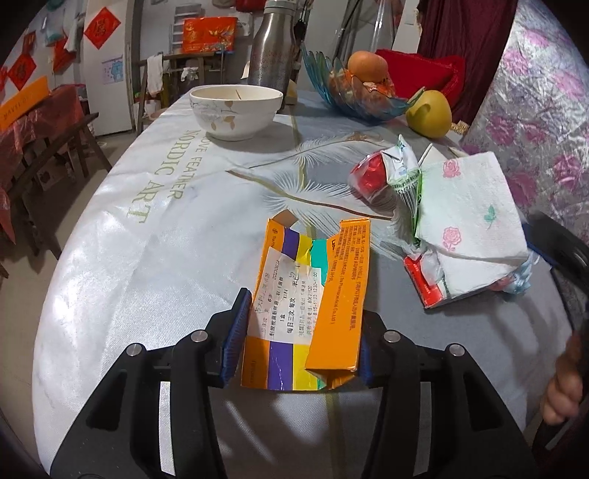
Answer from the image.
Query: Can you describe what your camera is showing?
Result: Black gripper fingers are around an orange, purple and white package on a cloth-covered table, with a bowl, a steel bottle, fruit and crumpled packaging further back.
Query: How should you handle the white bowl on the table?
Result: Grip it gently and keep it upright, since it may be breakable and could have something in it.
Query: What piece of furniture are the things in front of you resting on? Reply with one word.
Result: Table
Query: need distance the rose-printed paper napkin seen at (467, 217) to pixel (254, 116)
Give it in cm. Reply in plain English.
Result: ~22.6 cm
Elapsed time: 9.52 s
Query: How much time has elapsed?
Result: 9.52 seconds
